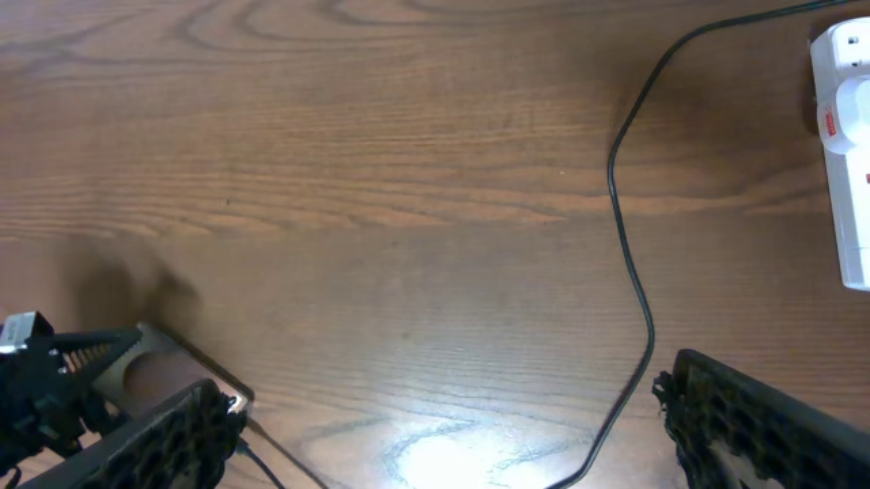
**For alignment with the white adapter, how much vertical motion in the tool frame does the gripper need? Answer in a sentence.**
In end-effector coordinates, the vertical delta from the gripper's pointing axis to the white adapter is 6.8 centimeters up.

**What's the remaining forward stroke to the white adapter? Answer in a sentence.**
Only counting the approach direction, the white adapter is forward of the fingertip plane by 29.4 centimeters.

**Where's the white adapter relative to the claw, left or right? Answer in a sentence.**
With the gripper as reference, the white adapter sits to the right.

